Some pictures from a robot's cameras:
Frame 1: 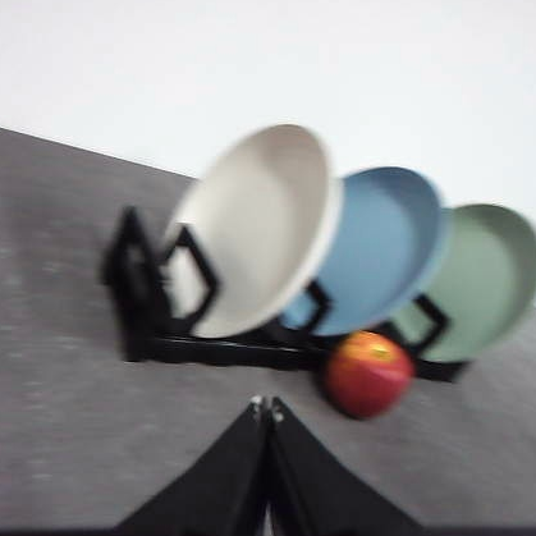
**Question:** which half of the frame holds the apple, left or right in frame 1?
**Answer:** right

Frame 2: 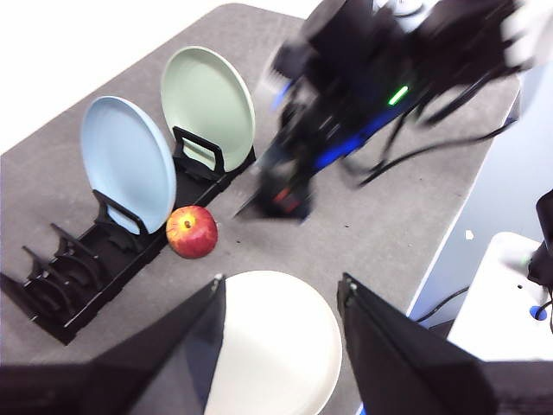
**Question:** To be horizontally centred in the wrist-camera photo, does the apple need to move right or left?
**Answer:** right

